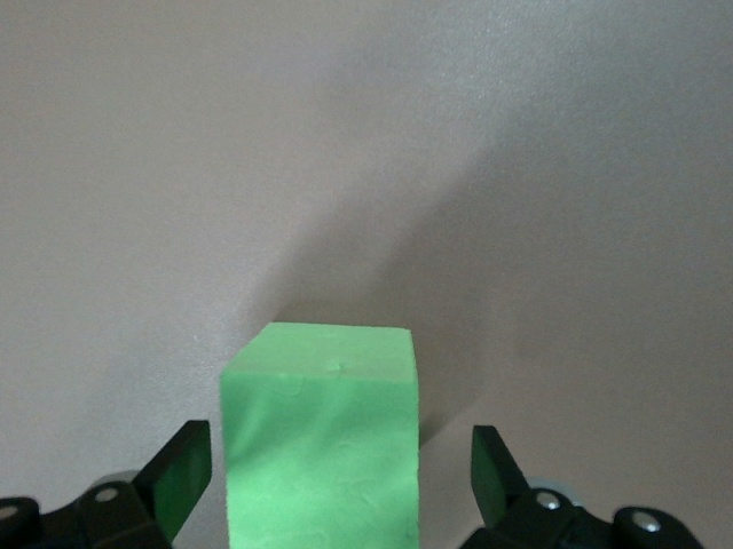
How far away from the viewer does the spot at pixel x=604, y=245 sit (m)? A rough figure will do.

Approx. 0.18 m.

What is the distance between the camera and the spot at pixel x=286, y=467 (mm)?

Approx. 135 mm.

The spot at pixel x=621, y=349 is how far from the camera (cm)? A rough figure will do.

Approx. 19 cm.

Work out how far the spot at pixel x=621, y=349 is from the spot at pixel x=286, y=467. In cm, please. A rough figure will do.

Approx. 14 cm.

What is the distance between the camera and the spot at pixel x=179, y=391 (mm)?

Approx. 197 mm.

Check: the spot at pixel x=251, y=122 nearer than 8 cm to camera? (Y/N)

N.

